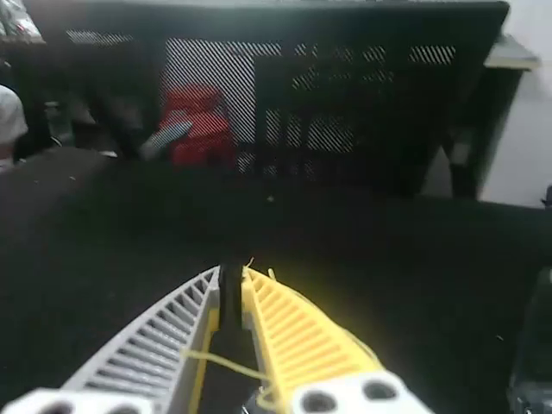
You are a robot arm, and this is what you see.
**Measure the straight-line distance from the spot at pixel 106,173 to the spot at pixel 334,348. I need it in inches.**
18.8 inches

**Measure the straight-line distance from the spot at pixel 481,351 to the spot at pixel 106,287. I need it in inches.**
11.2 inches

**Measure the straight-line distance from the spot at pixel 50,329 to the spot at pixel 75,319. I need it in inches.**
0.7 inches

**Quick one: how much further out is the spot at pixel 75,319 than the spot at pixel 334,348, in inches?**
8.1 inches

**What depth does the camera see the spot at pixel 50,329 at, in inches?**
11.4 inches

**Of the spot at pixel 481,351 and the spot at pixel 106,287, which has the smaller depth?**
the spot at pixel 481,351

